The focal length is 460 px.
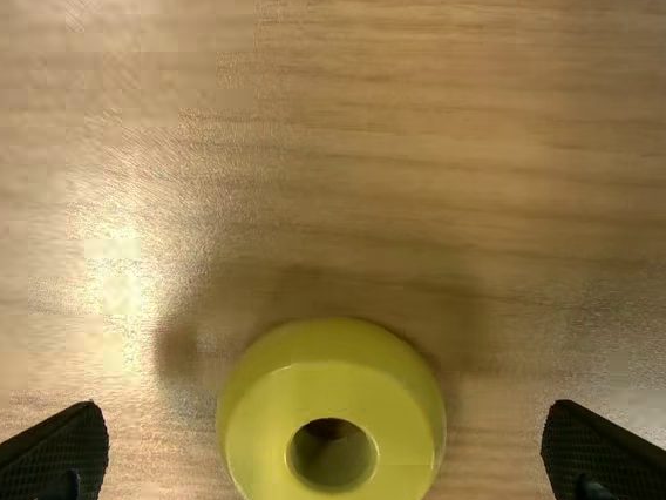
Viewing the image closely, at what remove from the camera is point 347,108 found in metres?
0.094

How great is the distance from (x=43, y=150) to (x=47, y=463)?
0.209 ft

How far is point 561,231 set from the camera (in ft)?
0.324

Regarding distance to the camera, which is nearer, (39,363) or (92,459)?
(92,459)

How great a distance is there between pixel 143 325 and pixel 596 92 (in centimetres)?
11.0

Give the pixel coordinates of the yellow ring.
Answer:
(332,386)

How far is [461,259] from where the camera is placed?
0.331 feet

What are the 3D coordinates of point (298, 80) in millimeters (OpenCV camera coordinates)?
(-7, -34, 93)

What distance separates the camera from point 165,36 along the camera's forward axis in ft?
0.299

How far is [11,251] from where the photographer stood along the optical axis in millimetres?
102

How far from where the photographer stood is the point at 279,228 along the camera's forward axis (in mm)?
100

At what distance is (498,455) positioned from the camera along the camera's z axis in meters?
0.112

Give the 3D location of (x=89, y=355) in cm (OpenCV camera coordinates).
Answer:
(-5.9, 2.6, 10.8)

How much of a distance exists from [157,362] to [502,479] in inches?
3.58

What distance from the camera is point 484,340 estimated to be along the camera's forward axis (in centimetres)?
10.5

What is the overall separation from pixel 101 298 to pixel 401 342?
2.75 inches
